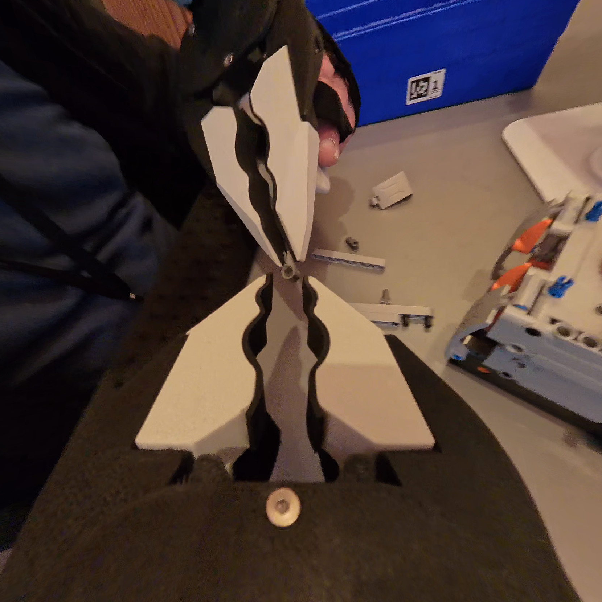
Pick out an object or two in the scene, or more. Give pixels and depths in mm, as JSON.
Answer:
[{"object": "grey table", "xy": [466, 168], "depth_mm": 321}]

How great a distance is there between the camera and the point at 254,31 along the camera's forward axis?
0.15 metres

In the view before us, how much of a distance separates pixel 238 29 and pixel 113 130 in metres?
0.22

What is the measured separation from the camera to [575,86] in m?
0.36

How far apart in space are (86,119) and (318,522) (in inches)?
14.56

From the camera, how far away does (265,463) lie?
196mm

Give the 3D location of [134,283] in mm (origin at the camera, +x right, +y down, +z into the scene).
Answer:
(-168, -16, 286)

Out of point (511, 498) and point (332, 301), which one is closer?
point (511, 498)

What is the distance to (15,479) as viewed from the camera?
8.11 inches

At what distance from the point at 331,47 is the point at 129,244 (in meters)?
0.24

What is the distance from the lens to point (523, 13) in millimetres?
310

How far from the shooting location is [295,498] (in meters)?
0.05

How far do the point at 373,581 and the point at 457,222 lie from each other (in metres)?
0.30

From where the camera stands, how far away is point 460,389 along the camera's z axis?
20.1cm

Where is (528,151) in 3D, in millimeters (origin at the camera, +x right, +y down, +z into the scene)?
(229, -150, 311)

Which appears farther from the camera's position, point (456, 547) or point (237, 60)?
point (237, 60)

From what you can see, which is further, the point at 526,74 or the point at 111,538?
the point at 526,74

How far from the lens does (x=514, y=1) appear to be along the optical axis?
11.87 inches
